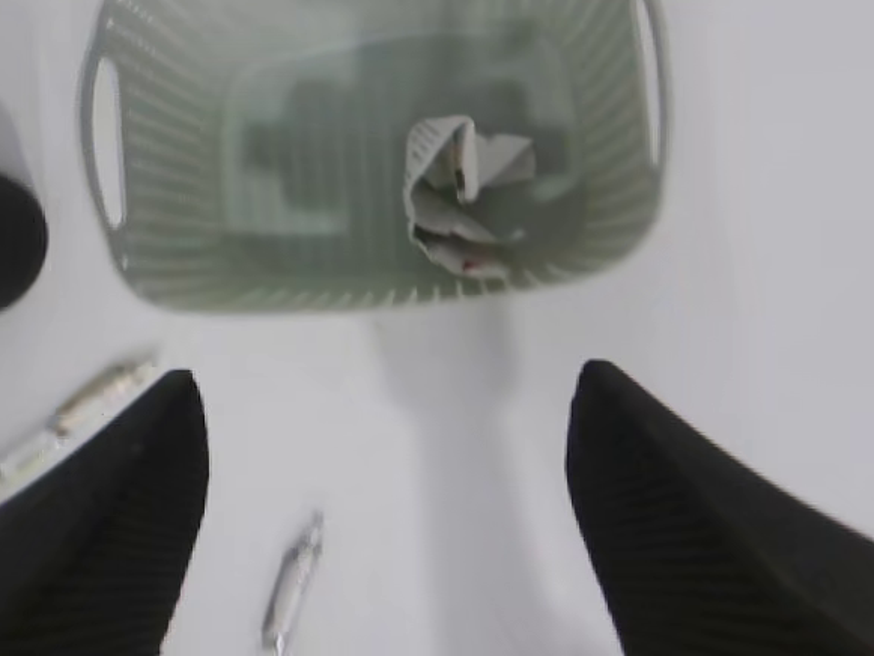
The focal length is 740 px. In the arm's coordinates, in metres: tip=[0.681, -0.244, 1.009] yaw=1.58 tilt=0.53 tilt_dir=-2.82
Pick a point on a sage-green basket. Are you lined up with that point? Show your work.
Sage-green basket: pixel (274, 62)
Spot straight below the gripper: (467, 357)
Gap right in the image ≈ -0.091 m
Gap up in the image ≈ 0.144 m
Image right, in the arm's axes = (cos(yaw), sin(yaw)) = (cos(1.58), sin(1.58)) = (-0.009, 1.000)
Image up, in the arm's axes = (-sin(yaw), cos(yaw)) = (-1.000, -0.009)
Move = gap right · image right + gap up · image up = -0.091 · (-0.009, 1.000) + 0.144 · (-1.000, -0.009) = (-0.143, -0.092) m
New position = tip + move = (0.681, -0.244) + (-0.143, -0.092) = (0.538, -0.336) m
Distance to move = √((-0.143)² + (-0.092)²) = 0.170 m
Lined up (within 0.02 m)? 0.170 ≥ 0.02, so no
